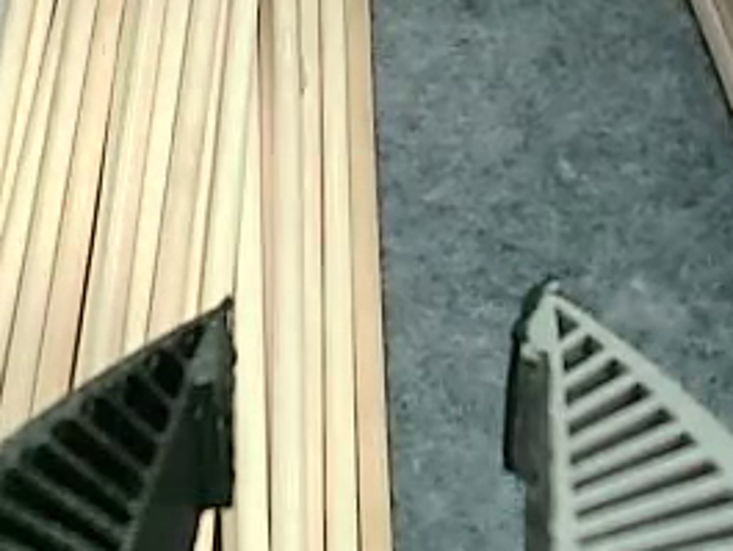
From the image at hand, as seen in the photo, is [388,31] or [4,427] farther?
[388,31]

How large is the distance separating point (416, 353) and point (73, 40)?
3.64 inches

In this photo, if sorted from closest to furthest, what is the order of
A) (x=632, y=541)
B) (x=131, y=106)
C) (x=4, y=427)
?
(x=632, y=541), (x=4, y=427), (x=131, y=106)

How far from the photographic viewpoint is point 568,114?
0.831 feet

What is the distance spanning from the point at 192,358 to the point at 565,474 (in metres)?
0.04

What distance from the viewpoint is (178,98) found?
239mm

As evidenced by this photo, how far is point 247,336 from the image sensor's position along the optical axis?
22.2cm

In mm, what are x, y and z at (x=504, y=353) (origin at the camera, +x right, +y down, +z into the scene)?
(25, 14, 231)

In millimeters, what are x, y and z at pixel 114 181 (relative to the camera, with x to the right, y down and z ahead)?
(-47, -17, 229)

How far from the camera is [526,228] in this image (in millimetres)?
242

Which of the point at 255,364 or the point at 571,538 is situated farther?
the point at 255,364

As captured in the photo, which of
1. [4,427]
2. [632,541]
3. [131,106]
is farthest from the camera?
[131,106]

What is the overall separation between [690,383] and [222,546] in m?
0.09

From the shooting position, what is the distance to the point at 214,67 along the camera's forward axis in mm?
242

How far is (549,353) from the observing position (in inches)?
4.71

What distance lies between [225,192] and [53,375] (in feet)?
0.15

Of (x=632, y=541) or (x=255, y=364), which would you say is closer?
(x=632, y=541)

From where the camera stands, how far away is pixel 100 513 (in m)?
0.10

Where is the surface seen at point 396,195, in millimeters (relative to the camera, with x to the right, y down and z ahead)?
(6, -16, 243)

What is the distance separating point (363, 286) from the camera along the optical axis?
23.2 centimetres

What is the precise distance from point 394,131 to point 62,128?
66 mm

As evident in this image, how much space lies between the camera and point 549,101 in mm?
255

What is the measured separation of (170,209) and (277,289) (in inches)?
0.98
